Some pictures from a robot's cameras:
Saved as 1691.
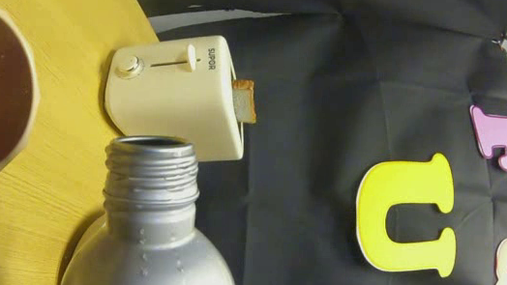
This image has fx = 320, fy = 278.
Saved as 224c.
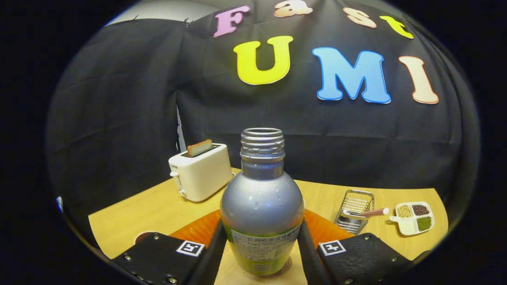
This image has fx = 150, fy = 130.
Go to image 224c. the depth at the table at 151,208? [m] 0.380 meters.
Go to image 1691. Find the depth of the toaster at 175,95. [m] 0.351 meters.
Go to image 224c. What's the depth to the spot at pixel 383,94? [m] 0.407 meters.
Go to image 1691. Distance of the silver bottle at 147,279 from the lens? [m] 0.078 meters.
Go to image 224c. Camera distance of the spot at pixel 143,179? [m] 0.797 meters.
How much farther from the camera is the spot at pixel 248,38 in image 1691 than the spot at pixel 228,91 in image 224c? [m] 0.161 meters.
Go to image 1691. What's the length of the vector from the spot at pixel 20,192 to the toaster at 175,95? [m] 0.207 meters.
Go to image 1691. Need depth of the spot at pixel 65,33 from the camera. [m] 0.293 meters.
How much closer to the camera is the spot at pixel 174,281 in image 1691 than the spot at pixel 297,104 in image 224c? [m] 0.516 meters.
